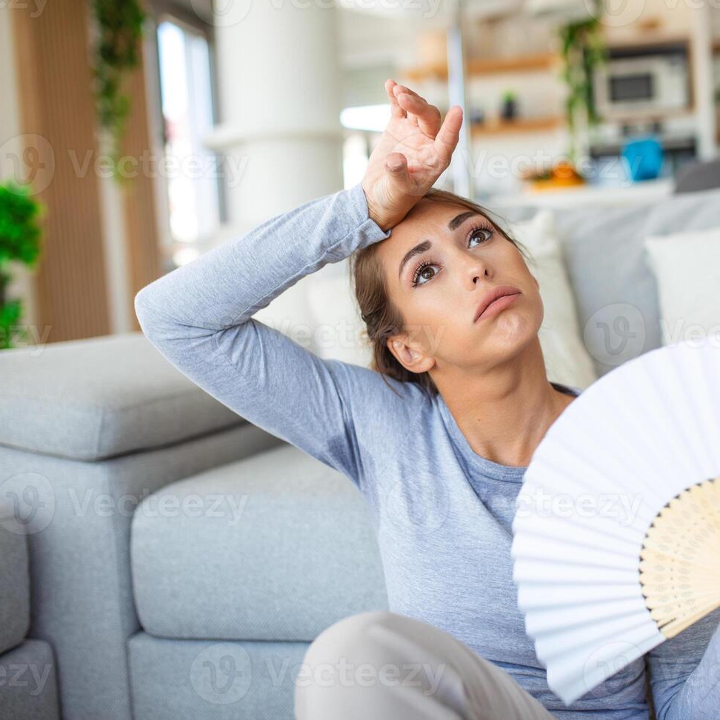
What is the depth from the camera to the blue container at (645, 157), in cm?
608.2
